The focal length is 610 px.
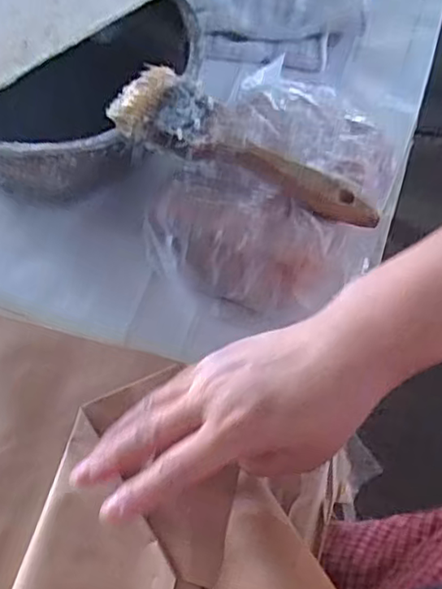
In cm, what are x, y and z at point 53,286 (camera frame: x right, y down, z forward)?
(-11.9, -0.5, 42.8)

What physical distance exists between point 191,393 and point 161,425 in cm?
2.2

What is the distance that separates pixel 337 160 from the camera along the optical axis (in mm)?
448

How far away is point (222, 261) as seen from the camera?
0.408m

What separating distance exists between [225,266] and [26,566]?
22.2cm

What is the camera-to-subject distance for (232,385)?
11.71 inches

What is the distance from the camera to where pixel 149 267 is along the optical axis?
437 mm

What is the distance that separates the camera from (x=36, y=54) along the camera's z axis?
443 millimetres

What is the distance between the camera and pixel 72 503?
0.311m

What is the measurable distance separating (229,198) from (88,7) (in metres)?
0.179

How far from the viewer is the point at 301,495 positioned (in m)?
0.353

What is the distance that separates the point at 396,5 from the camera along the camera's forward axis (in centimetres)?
68.8

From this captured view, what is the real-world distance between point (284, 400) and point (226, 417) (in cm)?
2.8

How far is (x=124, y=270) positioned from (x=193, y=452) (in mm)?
187

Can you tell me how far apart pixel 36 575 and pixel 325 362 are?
0.602 feet

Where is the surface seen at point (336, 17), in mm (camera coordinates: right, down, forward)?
(93, -229, 625)

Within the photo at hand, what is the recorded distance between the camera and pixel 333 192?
0.411m

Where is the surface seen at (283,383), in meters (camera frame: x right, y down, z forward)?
(0.029, 0.044, 0.296)
